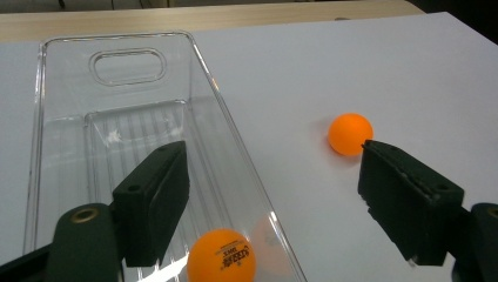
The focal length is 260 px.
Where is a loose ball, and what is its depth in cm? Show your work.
Location: (350, 134)
Endpoints: (336, 152), (362, 115)
Size in the image = √((362 - 336)² + (152 - 115)²) = 45 px
Actual size ≈ 4.1 cm
Depth = focal length × actual size / size in the image = 260 × 4.1 / 45 = 23.7 cm
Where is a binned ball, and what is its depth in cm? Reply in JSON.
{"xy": [221, 256], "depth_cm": 12.9}
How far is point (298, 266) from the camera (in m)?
0.172
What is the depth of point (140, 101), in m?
0.239
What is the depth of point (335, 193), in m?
0.219
